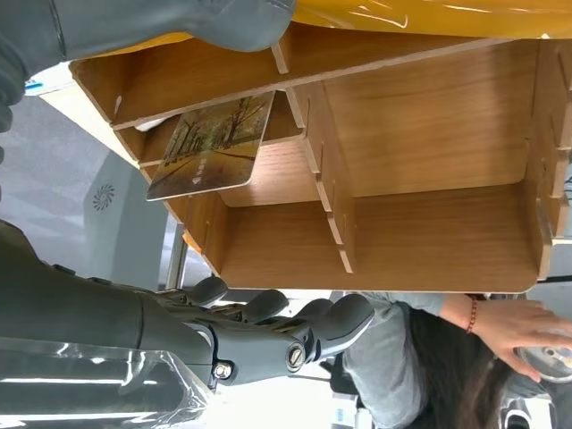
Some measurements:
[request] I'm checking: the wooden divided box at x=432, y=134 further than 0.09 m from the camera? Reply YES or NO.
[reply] YES.
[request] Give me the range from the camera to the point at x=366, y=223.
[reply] 24.4 cm.
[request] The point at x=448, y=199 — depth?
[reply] 23.1 cm.
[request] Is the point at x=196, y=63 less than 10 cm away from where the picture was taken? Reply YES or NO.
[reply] NO.
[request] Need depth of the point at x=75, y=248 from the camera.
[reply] 305.3 cm.
